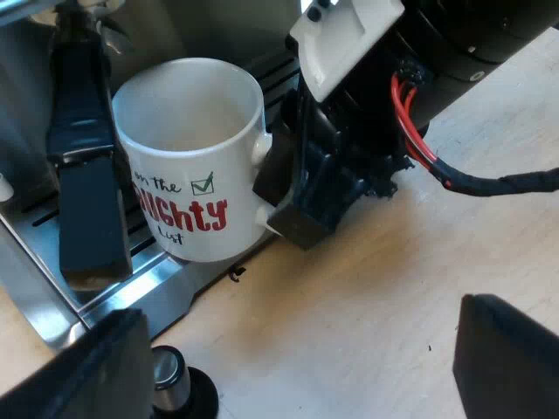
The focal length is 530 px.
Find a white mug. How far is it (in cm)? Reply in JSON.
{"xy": [188, 157], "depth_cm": 26.5}
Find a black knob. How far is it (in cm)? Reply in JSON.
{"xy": [175, 385], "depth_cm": 27.7}
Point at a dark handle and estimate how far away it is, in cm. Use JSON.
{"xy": [84, 165], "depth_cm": 19.2}
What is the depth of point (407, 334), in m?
0.37
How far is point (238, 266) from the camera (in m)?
0.40
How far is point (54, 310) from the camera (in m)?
0.32
